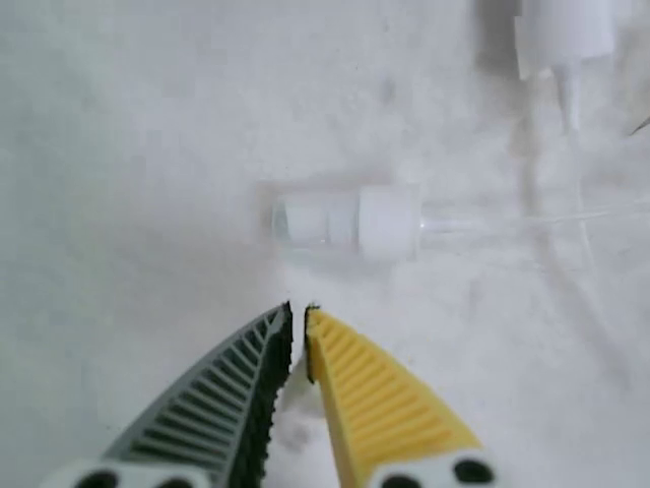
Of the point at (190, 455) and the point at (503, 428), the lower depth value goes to the point at (190, 455).
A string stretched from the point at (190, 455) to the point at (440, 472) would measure 4.2 cm.
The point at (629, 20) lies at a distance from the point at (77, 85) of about 16.8 cm.
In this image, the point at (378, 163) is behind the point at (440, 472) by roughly 6.9 cm.
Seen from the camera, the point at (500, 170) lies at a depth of 14.2 cm.
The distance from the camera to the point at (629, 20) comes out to 13.3 cm.
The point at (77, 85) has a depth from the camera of 14.6 cm.
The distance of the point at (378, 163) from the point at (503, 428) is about 9.8 cm.
